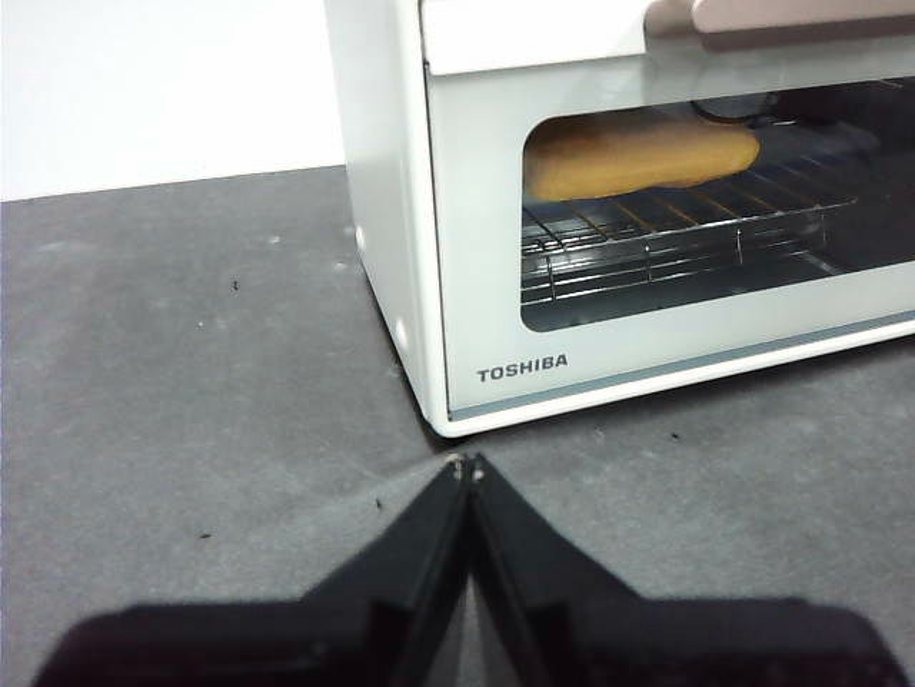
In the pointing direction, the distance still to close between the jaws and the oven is 27.8 centimeters.
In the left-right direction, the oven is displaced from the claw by 12.5 centimeters to the right.
